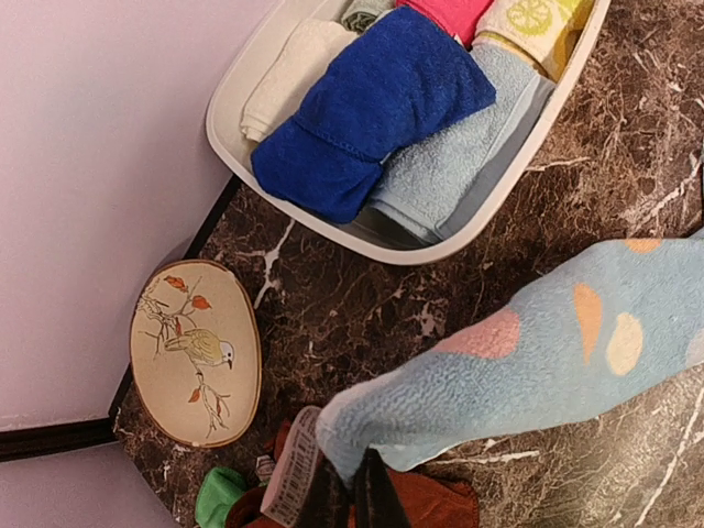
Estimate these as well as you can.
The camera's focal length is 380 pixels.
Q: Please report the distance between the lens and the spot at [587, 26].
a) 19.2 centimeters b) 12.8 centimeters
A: a) 19.2 centimeters
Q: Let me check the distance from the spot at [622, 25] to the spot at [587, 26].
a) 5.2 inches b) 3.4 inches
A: a) 5.2 inches
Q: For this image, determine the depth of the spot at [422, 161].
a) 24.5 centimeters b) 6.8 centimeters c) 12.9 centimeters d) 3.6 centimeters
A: a) 24.5 centimeters
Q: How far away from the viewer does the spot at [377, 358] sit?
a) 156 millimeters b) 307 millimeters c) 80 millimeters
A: b) 307 millimeters
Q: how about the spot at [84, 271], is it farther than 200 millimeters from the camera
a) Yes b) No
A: a) Yes
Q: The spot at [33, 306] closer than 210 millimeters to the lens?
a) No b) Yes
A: a) No
